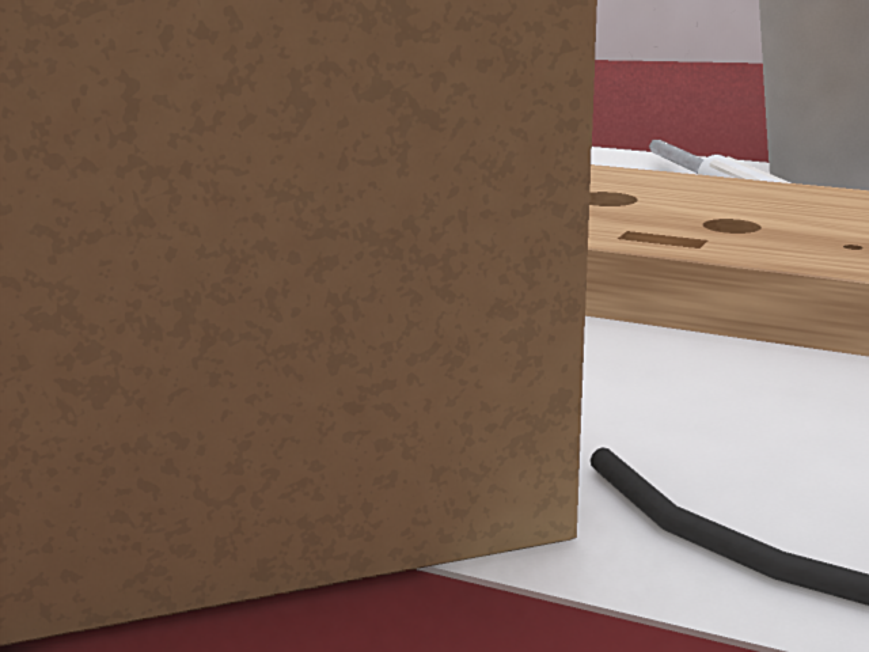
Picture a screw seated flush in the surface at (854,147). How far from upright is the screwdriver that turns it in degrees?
82
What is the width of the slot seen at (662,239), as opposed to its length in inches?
0.4
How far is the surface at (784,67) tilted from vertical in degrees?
8
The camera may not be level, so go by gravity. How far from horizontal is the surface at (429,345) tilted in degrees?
90
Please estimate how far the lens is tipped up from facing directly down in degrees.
71
